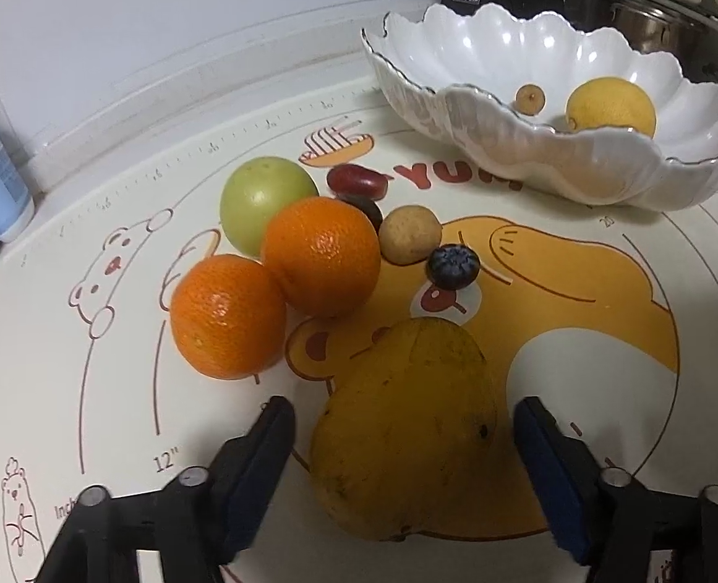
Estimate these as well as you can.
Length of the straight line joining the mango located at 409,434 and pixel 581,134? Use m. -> 0.122 m
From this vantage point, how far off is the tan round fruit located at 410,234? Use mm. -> 157 mm
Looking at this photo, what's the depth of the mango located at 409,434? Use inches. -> 3.6 in
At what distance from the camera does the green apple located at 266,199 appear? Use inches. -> 6.2 in
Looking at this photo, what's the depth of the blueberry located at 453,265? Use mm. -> 152 mm
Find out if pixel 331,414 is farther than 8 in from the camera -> no
